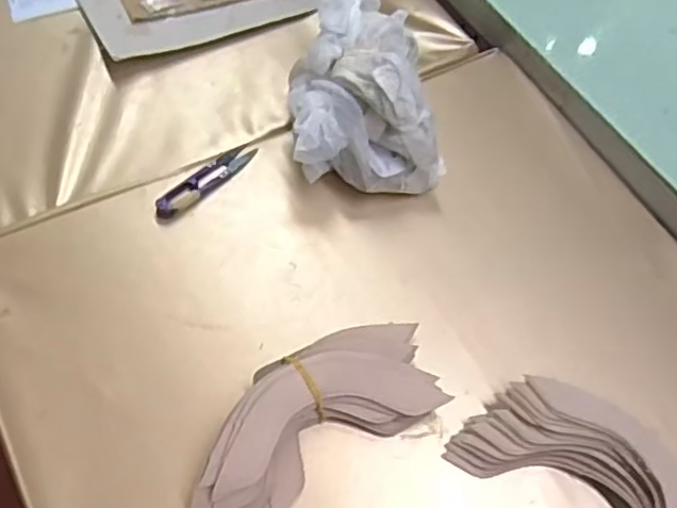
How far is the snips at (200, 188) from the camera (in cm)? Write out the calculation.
Edge pixels: (155, 217), (256, 148)
Physical span ≈ 9.9 cm
Span in the image = √((256 - 155)² + (217 - 148)²) = 122 px
Focal length ≈ 680 px
Distance from the camera = focal length · physical span / span in the image = 680 · 9.9 / 122 = 55.2 cm
